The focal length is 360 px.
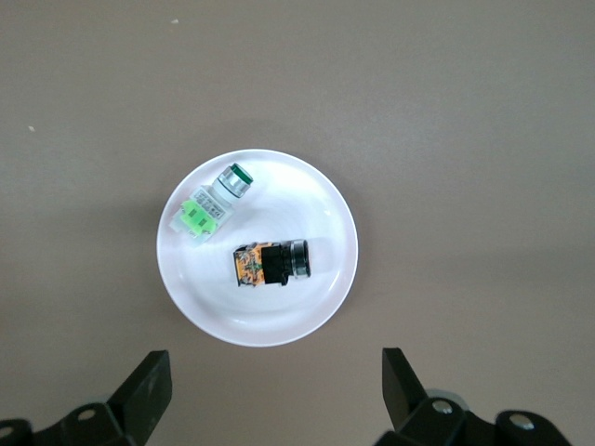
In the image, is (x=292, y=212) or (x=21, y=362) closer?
(x=292, y=212)

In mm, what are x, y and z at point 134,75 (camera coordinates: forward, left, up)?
(325, 151, 136)

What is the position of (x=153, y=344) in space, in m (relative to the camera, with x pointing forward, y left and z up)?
(0.362, 0.147, -0.121)

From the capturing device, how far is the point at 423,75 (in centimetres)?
32.2

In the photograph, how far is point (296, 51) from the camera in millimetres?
320

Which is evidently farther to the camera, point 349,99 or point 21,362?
point 21,362

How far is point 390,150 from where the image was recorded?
332 mm

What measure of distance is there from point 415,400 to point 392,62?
0.29m

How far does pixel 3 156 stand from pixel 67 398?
25.1 cm

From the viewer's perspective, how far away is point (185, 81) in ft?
1.07

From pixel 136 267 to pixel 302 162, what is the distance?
19.2 centimetres

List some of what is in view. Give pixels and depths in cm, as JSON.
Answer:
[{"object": "orange switch", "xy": [271, 264], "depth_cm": 31.8}, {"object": "pink plate", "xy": [327, 305], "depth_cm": 34.4}, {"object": "green-and-white component", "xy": [210, 205], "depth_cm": 31.2}]

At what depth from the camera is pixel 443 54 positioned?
1.047 ft

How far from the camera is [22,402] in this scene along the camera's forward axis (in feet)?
1.22

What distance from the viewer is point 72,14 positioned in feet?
1.04

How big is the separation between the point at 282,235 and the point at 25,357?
294 mm

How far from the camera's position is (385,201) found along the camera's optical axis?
1.112 feet

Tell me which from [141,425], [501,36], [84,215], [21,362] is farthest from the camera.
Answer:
[21,362]
